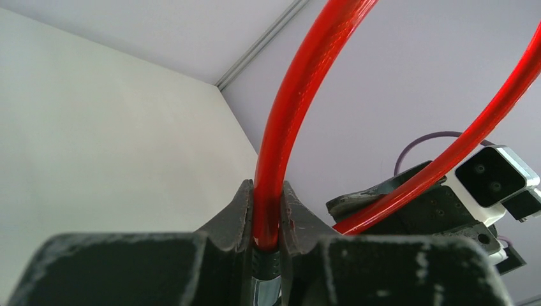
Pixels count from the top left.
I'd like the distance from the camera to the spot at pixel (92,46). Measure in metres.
0.621 metres

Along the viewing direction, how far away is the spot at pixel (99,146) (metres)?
0.474 metres

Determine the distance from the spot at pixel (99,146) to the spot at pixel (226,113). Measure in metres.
0.496 metres

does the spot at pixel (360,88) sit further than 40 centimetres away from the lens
Yes

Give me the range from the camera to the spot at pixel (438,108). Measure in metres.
0.718 metres

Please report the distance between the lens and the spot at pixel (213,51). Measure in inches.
34.7 inches

